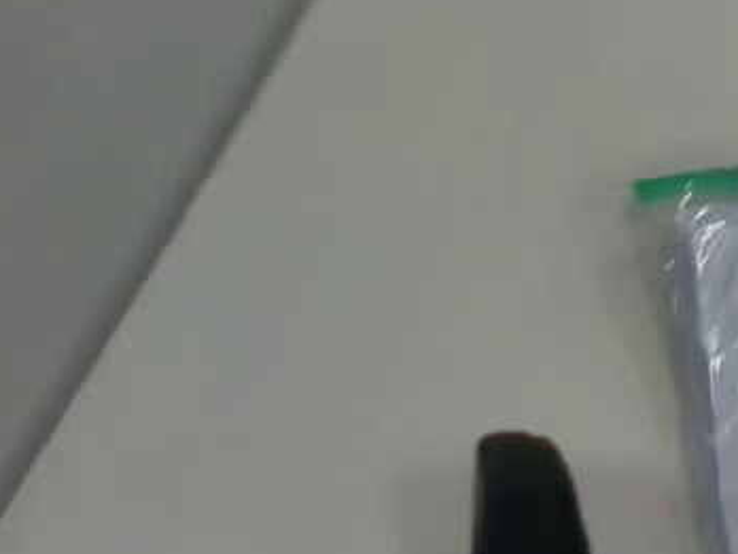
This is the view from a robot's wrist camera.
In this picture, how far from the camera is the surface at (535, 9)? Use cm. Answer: 55 cm
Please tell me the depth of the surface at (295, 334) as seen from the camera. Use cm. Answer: 54 cm
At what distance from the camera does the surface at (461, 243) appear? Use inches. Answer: 21 in
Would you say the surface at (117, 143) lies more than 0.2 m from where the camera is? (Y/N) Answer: Y
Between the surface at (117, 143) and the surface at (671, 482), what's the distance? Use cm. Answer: 25 cm
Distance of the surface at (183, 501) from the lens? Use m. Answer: 0.53 m
